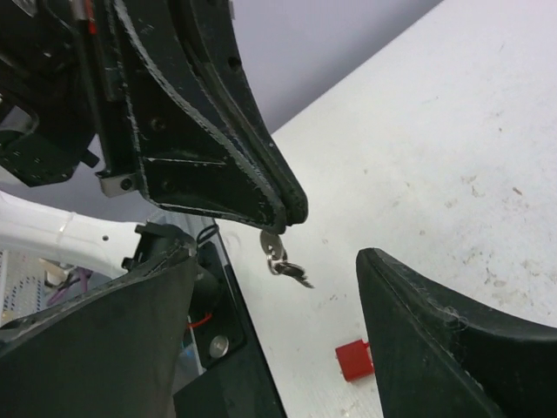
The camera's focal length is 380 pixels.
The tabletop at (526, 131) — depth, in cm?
44.8
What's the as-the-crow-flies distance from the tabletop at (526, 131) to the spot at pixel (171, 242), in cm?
45.2
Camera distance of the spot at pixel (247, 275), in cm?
55.0
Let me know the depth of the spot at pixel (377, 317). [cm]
12.2
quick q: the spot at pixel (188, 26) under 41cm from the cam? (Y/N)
Y
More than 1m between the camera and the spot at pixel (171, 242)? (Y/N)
N
